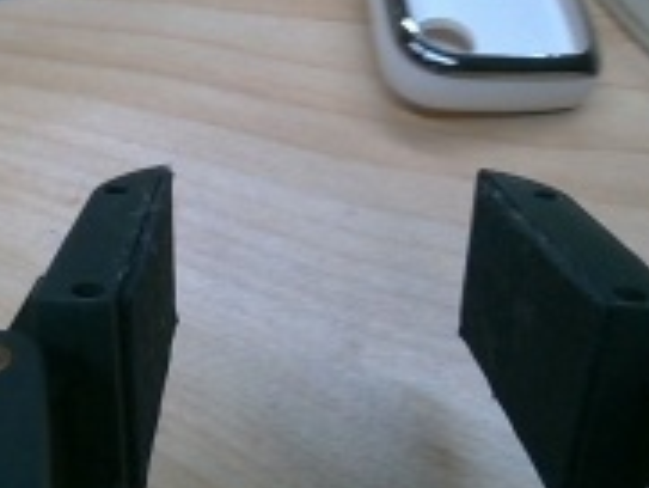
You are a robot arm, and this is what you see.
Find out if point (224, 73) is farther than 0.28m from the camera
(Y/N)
N
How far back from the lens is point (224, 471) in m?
0.120m from the camera.
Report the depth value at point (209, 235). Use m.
0.142m from the camera.
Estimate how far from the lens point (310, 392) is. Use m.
0.127m, roughly.
